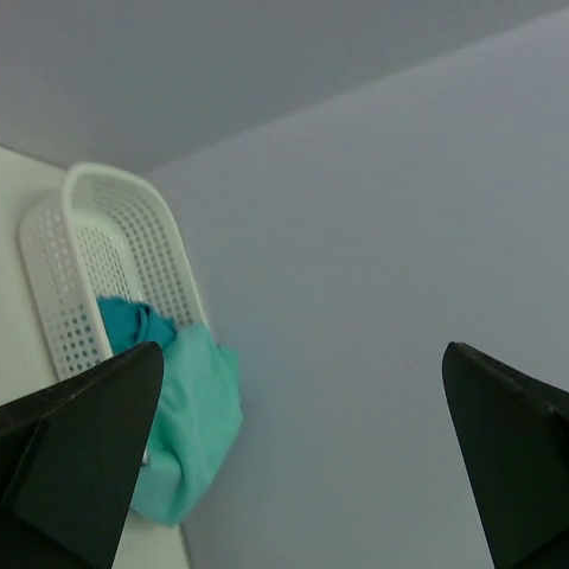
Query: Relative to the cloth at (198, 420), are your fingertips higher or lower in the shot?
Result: Higher
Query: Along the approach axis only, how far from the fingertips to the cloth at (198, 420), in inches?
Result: 5.5in
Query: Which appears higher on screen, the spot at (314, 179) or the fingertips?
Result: The spot at (314, 179)
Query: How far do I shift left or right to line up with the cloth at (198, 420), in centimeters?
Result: Left: 11.4cm
